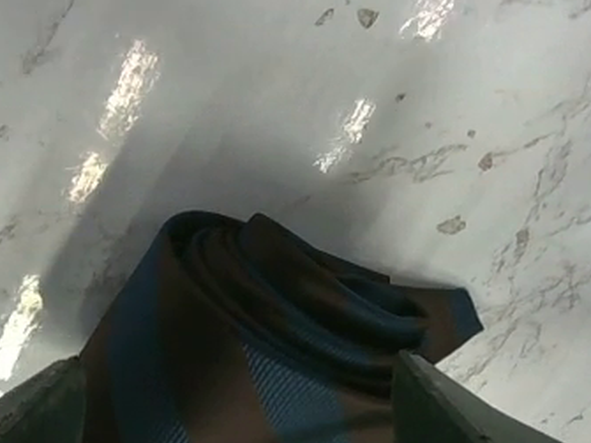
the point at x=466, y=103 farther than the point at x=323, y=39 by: 29 mm.
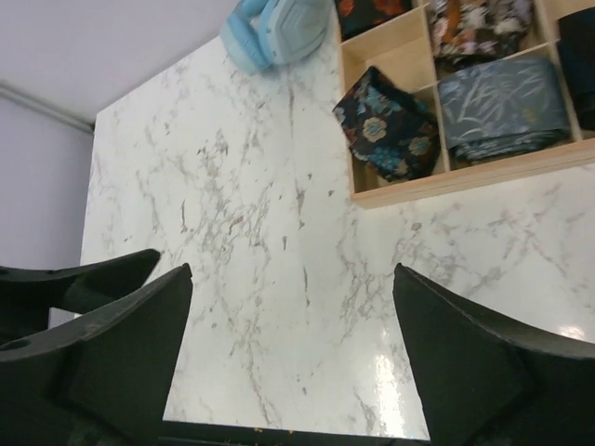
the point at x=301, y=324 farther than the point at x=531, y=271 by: 125 mm.
